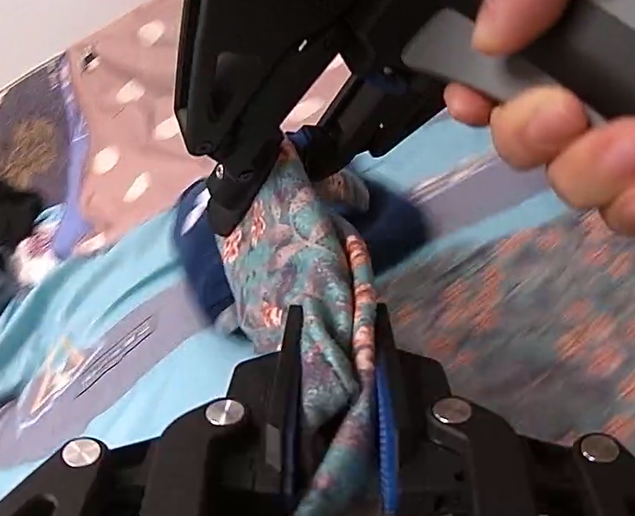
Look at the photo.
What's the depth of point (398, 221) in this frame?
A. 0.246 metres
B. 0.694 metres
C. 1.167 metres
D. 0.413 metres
D
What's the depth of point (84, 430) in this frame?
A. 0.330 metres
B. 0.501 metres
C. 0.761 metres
B
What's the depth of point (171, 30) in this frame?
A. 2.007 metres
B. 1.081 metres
B
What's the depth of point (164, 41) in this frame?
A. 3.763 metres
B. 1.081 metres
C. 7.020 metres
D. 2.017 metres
B
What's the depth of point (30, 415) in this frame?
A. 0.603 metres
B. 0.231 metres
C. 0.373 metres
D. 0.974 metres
A
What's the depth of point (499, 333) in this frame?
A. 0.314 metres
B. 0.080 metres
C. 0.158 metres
A
